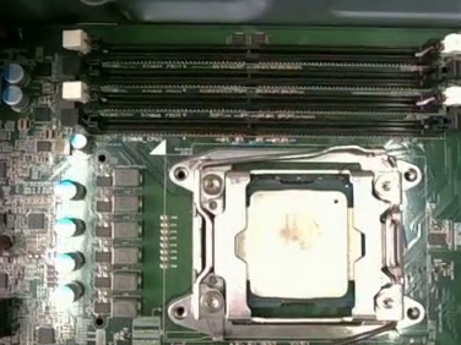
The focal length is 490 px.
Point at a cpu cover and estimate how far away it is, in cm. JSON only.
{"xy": [299, 318], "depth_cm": 18.9}
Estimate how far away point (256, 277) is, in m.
0.19
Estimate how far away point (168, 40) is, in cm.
20.1
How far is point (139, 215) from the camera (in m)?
0.20
